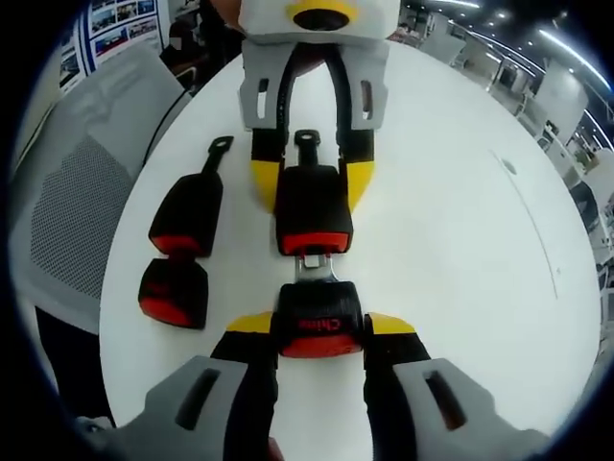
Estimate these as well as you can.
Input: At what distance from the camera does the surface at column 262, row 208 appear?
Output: The picture puts the surface at column 262, row 208 at a depth of 17.0 cm.
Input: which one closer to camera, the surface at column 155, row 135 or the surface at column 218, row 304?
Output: Comparing the surface at column 155, row 135 with the surface at column 218, row 304, the nearer to the camera is the surface at column 218, row 304.
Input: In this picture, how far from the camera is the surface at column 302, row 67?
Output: The surface at column 302, row 67 sits 11.0 cm from the camera.
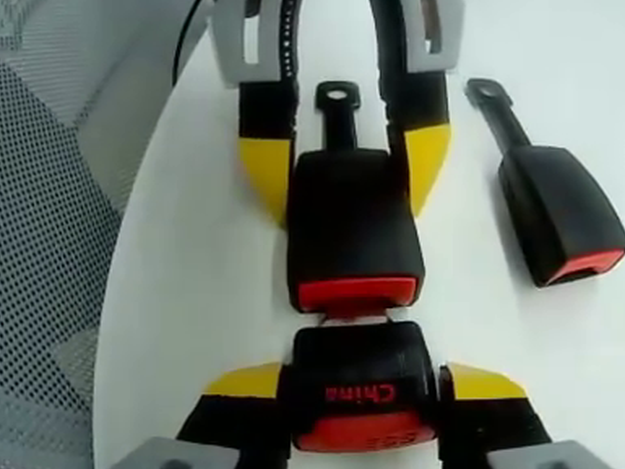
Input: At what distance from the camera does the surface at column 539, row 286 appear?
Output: The picture puts the surface at column 539, row 286 at a depth of 13.3 cm.
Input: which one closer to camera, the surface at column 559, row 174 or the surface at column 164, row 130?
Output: Comparing the surface at column 559, row 174 with the surface at column 164, row 130, the nearer to the camera is the surface at column 559, row 174.
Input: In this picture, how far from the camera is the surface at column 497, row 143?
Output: The surface at column 497, row 143 sits 18.3 cm from the camera.
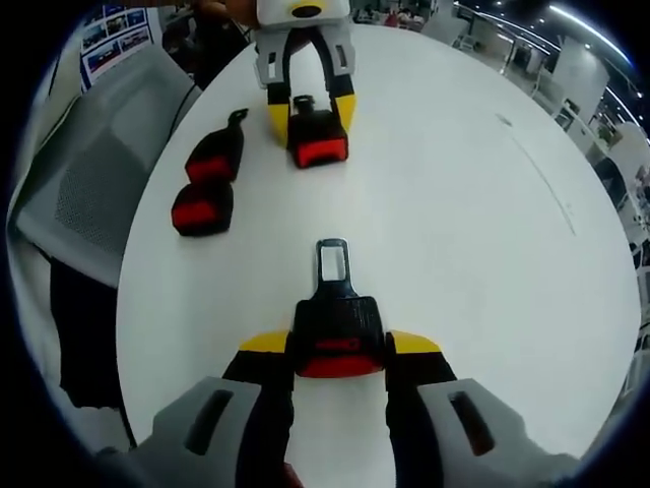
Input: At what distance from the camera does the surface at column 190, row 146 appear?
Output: The picture puts the surface at column 190, row 146 at a depth of 22.6 cm.
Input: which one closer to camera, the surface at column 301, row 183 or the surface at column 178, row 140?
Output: Comparing the surface at column 301, row 183 with the surface at column 178, row 140, the nearer to the camera is the surface at column 301, row 183.
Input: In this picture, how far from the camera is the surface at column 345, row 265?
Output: The surface at column 345, row 265 sits 14.5 cm from the camera.
